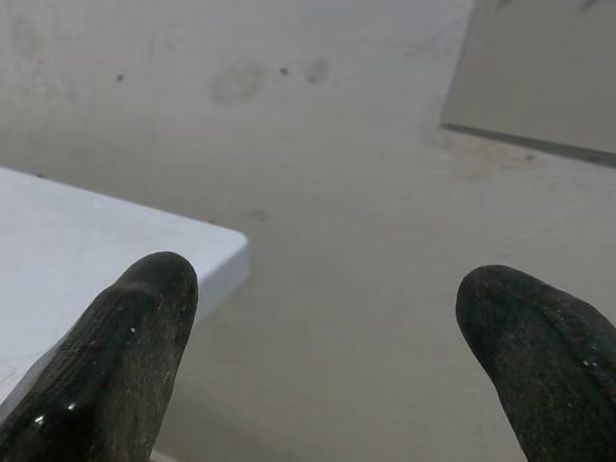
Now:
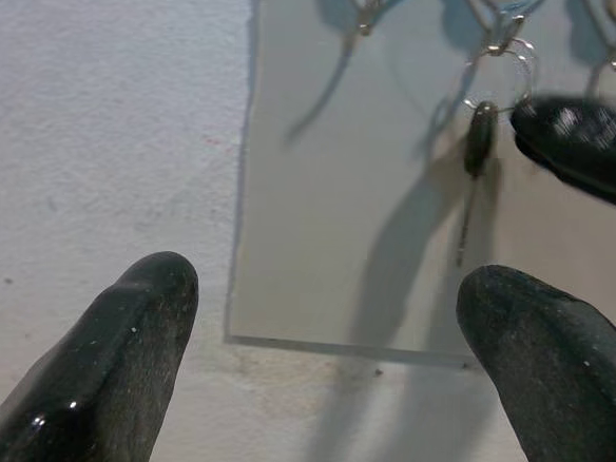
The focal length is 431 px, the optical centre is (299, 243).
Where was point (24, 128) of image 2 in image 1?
[363, 3]
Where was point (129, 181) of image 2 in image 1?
[407, 32]
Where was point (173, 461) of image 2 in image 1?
[397, 198]
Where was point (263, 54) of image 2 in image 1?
out of view
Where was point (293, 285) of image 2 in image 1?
[485, 95]
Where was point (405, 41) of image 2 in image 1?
out of view
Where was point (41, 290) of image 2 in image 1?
[352, 90]
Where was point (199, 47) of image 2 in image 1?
out of view
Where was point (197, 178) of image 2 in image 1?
[443, 31]
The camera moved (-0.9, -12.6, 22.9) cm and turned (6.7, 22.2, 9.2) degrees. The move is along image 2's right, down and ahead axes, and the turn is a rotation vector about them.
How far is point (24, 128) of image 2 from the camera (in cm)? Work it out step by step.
In image 1: (363, 3)
Lens distortion: small
Without the rotation = (363, 3) rotated by (-6.7, -22.2, -9.2) degrees = (160, 65)
Disparity in x = 160 − 24 = 136 px
Pixels from centre = 160 − 299 = -139 px
Depth = (focal length × move right − pixels from centre × move ahead) / disparity = (431 × (-0.9) − (-139) × 22.9) / 136 = (-387.9 − (-3183.1)) / 136 = 2795.2 / 136 = 20.6 cm
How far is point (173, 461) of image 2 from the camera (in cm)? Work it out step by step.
In image 1: (397, 198)
Lens distortion: small
Without the rotation = (397, 198) rotated by (-6.7, -22.2, -9.2) degrees = (224, 248)
Disparity in y = 248 − 461 = -213 px
Pixels from centre = 248 − 243 = 5 px
Depth = (focal length × move down − pixels from centre × move ahead) / disparity = (431 × (-12.6) − 5 × 22.9) / (-213) = (-5430.6 − 114.5) / (-213) = -5545.1 / (-213) = 26.0 cm
